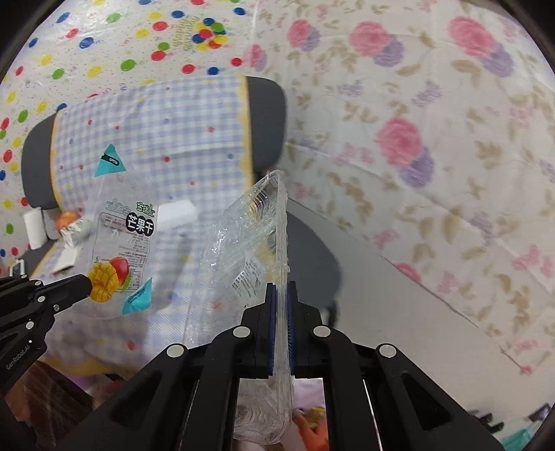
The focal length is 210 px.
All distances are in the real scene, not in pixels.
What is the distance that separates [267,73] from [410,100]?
0.517 m

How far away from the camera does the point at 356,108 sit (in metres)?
0.416

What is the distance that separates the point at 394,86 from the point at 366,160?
19.3 centimetres

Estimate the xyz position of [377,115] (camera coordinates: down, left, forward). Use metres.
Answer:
(-0.270, -0.216, 0.383)

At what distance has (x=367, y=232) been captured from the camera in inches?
20.00

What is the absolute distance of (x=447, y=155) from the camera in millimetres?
293

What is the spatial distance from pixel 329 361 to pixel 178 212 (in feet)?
1.459

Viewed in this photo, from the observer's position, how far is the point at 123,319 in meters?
0.220

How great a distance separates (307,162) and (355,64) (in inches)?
12.60

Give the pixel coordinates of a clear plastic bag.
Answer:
(242, 249)

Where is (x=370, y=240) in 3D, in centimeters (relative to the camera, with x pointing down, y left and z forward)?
(0.8, -22.7, 50.7)

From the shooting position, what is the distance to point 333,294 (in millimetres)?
321

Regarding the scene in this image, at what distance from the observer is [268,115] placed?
0.479 meters

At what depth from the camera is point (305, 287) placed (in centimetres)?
31.7

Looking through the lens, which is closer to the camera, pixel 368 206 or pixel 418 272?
pixel 418 272

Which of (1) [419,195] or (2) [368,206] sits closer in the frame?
(1) [419,195]

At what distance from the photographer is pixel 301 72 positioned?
19.33 inches
